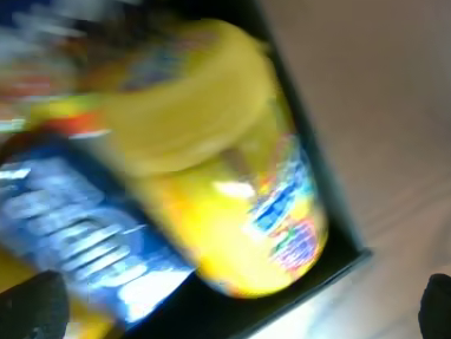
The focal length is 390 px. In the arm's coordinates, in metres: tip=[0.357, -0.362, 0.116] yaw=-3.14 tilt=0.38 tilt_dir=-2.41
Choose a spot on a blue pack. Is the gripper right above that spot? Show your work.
Blue pack: at (69, 222)
Spot straight below the gripper: (209, 240)
Error right in the picture: about -0.046 m
Error up in the picture: about 0.001 m
Picture right, in the arm's axes = (cos(yaw), sin(yaw)) = (cos(-3.14), sin(-3.14)) = (-1.000, -0.002)
Picture up, in the arm's axes = (-sin(yaw), cos(yaw)) = (0.002, -1.000)
Move = error right * picture right + error up * picture up = -0.046 * (-1.000, -0.002) + 0.001 * (0.002, -1.000) = (0.046, -0.001) m
Target = tip + move = (0.357, -0.362) + (0.046, -0.001) = (0.403, -0.363) m
Distance to move = sqrt(0.046^2 + (-0.001)^2) = 0.046 m
Lined up (within 0.02 m)? 0.046 >= 0.02, so no
